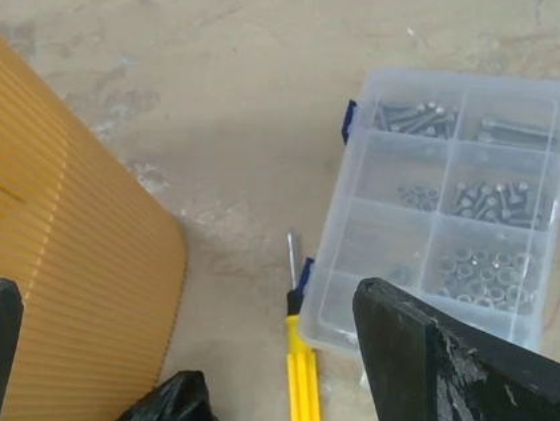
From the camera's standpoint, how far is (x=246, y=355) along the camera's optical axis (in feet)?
1.384

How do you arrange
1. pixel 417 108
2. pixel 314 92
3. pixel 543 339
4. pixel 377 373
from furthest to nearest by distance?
pixel 314 92 → pixel 417 108 → pixel 543 339 → pixel 377 373

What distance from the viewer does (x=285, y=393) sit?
0.407 metres

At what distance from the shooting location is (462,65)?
0.460 metres

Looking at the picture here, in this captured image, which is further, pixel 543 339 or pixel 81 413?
pixel 543 339

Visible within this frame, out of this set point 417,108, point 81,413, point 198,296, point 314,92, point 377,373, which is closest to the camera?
point 377,373

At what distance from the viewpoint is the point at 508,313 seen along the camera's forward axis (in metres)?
0.353

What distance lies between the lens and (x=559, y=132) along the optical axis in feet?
1.268

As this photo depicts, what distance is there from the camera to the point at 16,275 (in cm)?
24.5

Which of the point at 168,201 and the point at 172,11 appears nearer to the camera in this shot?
the point at 168,201

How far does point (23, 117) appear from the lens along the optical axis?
0.783 feet

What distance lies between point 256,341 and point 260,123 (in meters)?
0.179

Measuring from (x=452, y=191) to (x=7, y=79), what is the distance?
0.285m

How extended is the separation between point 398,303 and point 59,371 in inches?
9.17

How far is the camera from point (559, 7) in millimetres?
458

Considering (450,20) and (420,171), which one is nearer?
(420,171)

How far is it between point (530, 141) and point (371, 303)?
28.9cm

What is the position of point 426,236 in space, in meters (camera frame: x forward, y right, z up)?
(0.392, 0.093, -0.017)

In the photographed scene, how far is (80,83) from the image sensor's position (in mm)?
546

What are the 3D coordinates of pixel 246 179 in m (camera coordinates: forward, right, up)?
(0.470, -0.028, 0.025)

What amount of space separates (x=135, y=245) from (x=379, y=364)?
10.15 inches

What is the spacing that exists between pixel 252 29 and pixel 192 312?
0.832 ft

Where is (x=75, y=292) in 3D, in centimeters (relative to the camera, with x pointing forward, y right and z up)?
(29.5, -10.9, -4.4)
